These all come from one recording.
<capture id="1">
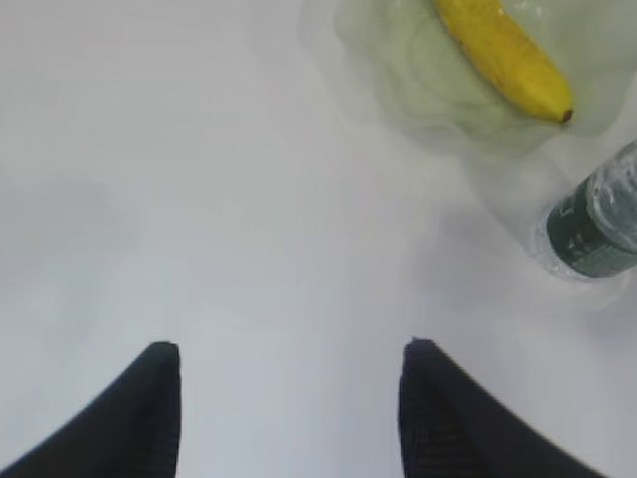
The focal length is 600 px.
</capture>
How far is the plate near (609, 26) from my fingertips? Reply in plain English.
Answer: About 16.9 in.
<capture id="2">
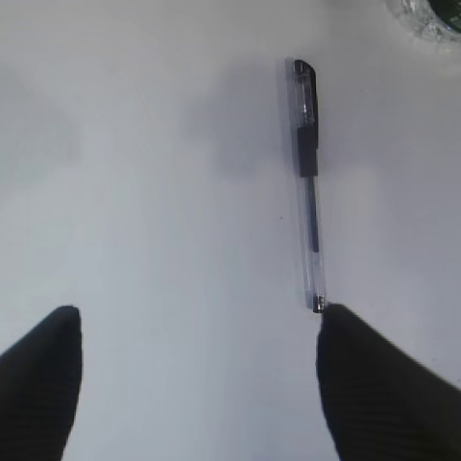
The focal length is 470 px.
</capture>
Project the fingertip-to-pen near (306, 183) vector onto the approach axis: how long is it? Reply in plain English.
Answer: Roughly 6.8 in ahead of the tips.
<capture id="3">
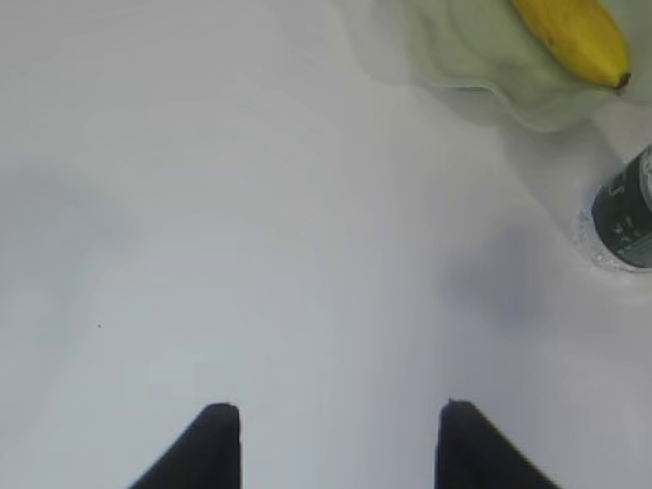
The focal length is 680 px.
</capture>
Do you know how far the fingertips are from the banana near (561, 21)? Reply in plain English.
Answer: Estimated at 14.7 in.
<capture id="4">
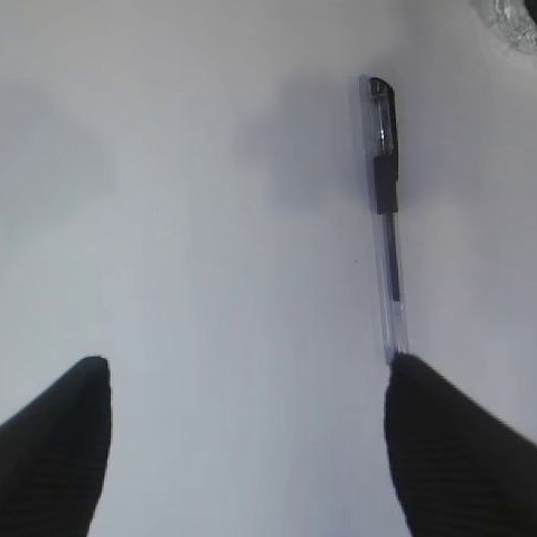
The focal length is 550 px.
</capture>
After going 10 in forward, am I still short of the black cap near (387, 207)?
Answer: No
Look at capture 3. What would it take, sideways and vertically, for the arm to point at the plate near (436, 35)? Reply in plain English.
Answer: Shift 2.7 in to the right and 2.3 in up.
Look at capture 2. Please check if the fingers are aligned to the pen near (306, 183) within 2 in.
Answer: No
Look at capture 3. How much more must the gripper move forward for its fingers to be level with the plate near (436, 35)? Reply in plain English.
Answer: The plate near (436, 35): 14.7 in.
